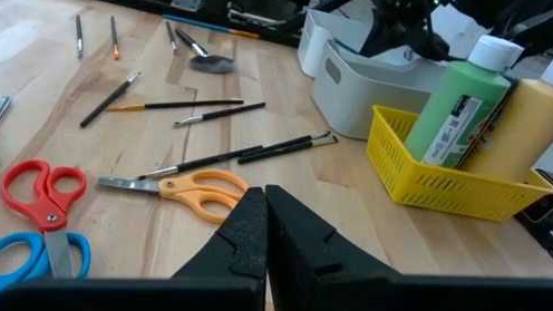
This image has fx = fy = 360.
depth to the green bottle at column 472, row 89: 29.9 centimeters
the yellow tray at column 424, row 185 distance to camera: 33.2 centimeters
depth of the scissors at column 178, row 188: 29.2 centimeters
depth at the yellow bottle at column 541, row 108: 29.9 centimeters
